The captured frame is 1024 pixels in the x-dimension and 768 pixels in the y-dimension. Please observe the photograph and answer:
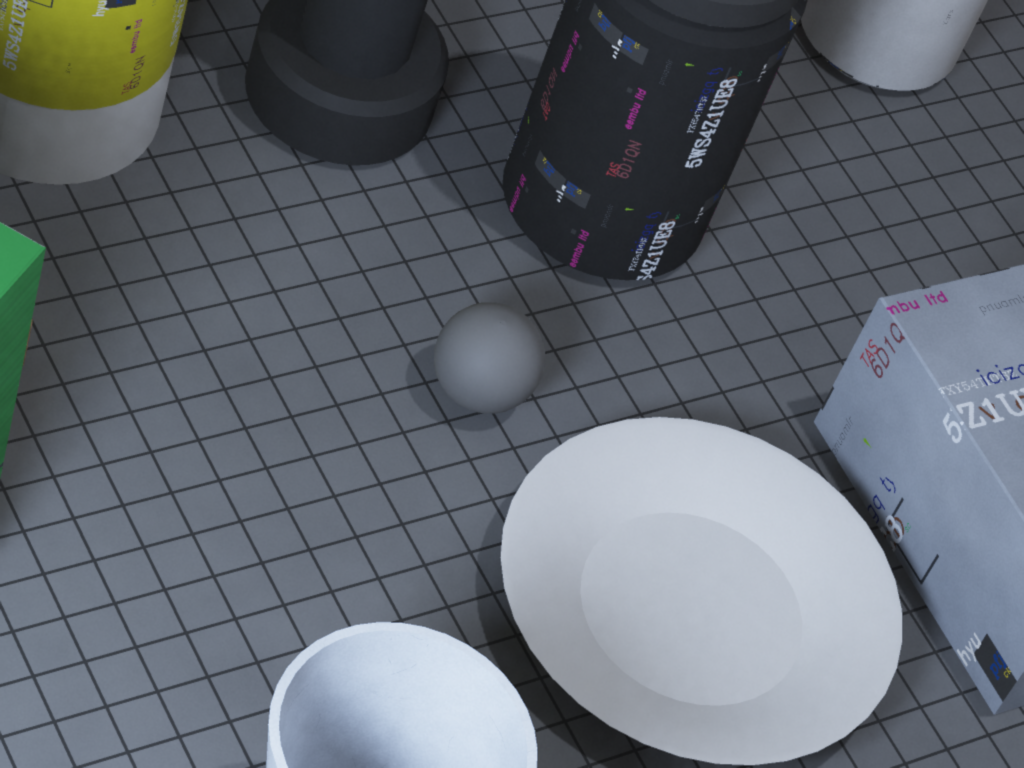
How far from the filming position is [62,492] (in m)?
1.027

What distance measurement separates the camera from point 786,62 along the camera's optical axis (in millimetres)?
1250

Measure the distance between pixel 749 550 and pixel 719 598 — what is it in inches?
1.02

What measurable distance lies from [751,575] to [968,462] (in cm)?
8.7

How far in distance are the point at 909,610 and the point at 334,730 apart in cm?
24.0

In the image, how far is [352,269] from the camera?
1122mm

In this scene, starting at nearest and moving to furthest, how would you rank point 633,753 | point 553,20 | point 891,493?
point 633,753 < point 891,493 < point 553,20

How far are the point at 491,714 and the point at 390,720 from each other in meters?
0.039

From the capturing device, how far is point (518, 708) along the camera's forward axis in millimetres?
922

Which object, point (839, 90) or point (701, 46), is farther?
point (839, 90)

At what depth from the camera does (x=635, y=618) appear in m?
1.049

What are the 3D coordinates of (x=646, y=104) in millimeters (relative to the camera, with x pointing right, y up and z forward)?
(47, 99, 1072)

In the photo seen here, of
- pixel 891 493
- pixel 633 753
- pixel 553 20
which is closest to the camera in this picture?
pixel 633 753

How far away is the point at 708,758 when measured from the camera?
1003 millimetres

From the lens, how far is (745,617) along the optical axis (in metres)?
1.061

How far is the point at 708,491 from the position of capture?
42.76 inches

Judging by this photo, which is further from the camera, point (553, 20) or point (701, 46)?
point (553, 20)

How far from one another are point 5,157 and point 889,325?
324 millimetres

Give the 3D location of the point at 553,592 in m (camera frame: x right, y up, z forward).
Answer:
(0.014, -0.071, 1.039)

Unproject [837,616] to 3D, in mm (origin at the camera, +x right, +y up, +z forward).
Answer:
(114, -81, 1064)

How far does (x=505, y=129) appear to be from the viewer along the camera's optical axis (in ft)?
3.892

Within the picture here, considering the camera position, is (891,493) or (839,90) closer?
(891,493)

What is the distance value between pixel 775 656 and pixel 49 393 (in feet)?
0.877
